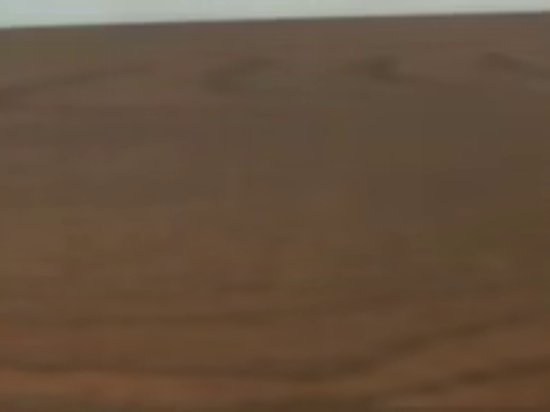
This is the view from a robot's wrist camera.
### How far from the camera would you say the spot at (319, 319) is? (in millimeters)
359

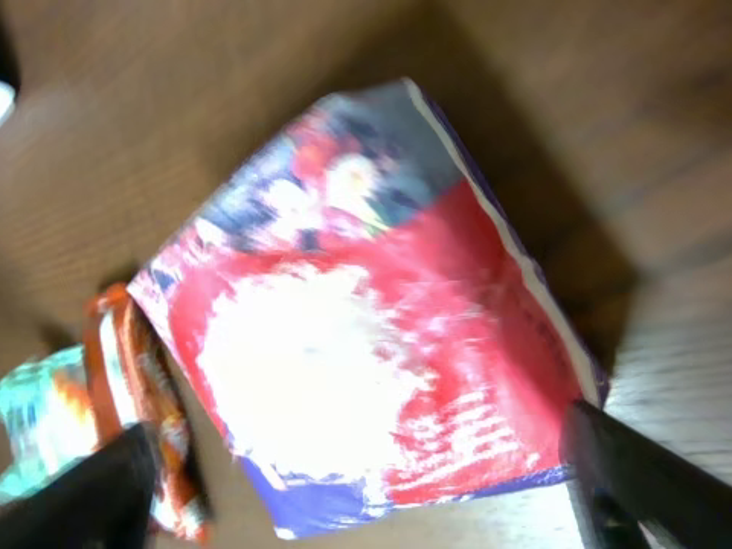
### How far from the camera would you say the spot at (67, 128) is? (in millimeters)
265

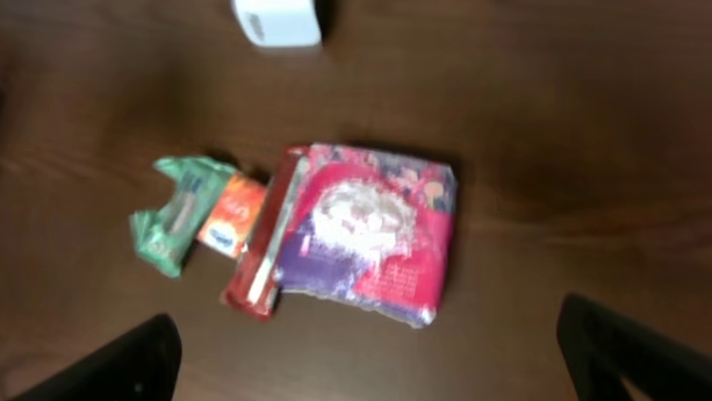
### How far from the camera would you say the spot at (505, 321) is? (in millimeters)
316

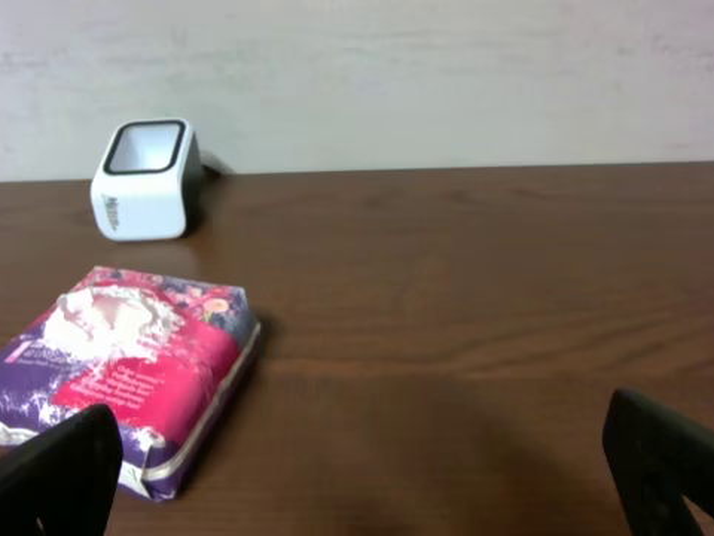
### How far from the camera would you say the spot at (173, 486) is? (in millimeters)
241

